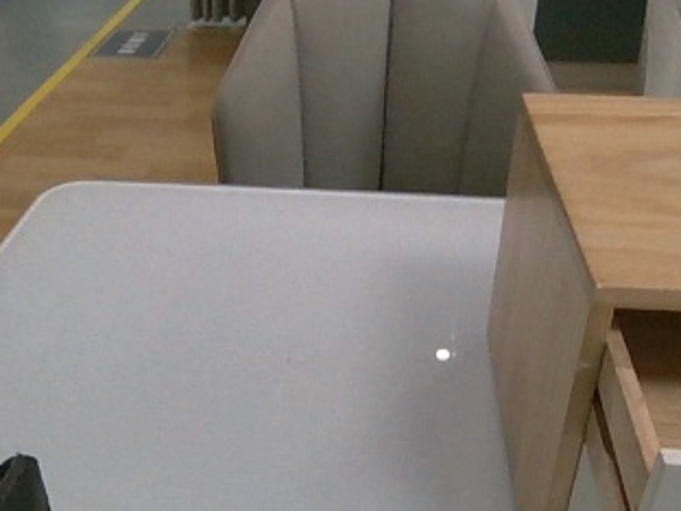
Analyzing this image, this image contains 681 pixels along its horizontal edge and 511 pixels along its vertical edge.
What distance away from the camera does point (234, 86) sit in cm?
103.8

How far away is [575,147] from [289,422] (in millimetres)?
281

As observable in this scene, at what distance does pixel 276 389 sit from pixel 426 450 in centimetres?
13.2

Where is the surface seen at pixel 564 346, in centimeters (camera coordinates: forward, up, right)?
(44.2, -4.6, 11.3)

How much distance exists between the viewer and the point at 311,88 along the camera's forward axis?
1.078m

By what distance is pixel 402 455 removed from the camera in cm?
61.2

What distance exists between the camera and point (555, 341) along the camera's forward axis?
1.529ft

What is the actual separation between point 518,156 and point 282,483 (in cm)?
27.9

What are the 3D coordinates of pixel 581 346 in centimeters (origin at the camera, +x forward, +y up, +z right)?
(41.0, -4.3, 11.3)

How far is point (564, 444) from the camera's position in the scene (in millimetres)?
439

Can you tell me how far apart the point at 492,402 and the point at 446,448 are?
0.229 ft

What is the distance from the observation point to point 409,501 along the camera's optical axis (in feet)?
1.877

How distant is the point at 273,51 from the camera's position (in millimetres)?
1034

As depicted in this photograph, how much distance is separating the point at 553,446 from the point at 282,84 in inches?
27.03

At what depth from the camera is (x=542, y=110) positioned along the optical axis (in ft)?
1.970

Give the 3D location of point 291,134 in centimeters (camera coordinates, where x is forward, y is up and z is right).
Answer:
(106.8, 14.6, -6.0)

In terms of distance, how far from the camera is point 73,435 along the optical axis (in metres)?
0.623
